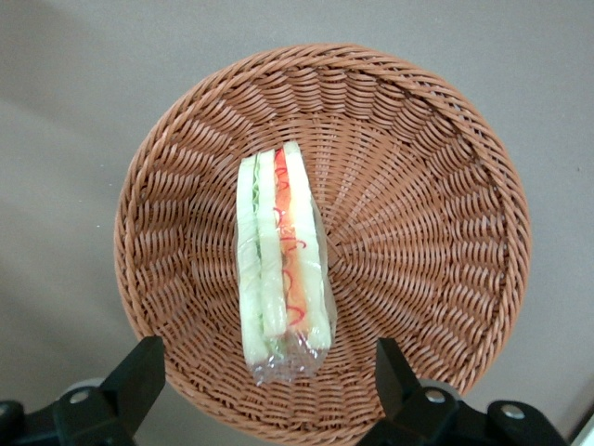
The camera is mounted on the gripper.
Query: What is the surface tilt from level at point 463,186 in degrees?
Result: Around 65 deg.
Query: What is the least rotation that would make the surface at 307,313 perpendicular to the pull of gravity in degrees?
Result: Around 35 deg.
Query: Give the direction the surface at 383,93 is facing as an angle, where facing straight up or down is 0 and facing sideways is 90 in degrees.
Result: Around 63 deg.
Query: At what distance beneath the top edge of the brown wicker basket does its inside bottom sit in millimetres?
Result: Around 46 millimetres.
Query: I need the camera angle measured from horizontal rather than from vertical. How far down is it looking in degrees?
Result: Around 80 deg.
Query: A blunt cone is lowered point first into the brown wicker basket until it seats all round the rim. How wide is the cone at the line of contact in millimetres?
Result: Around 270 millimetres.
